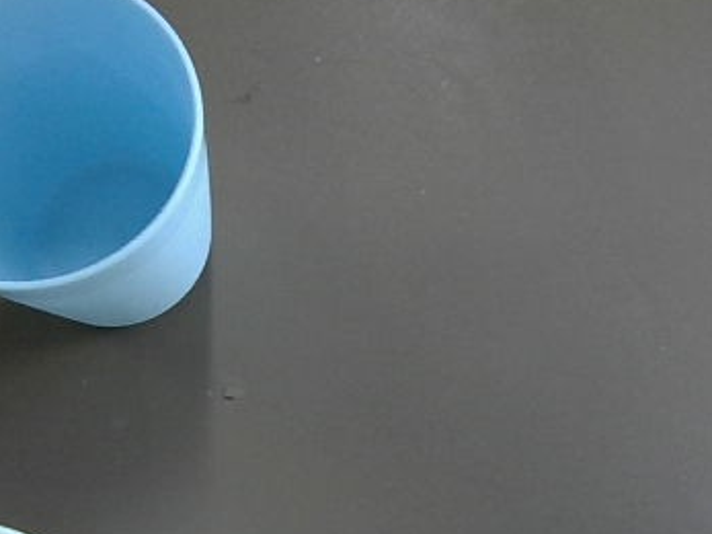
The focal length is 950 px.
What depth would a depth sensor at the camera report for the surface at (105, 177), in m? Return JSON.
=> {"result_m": 0.281}
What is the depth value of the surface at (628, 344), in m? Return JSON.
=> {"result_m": 0.276}
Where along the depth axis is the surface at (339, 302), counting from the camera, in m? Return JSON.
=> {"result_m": 0.280}
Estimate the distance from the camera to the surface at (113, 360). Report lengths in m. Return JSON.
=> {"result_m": 0.276}
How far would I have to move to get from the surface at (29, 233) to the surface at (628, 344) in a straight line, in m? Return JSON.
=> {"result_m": 0.176}
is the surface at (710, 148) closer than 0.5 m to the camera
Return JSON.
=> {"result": true}
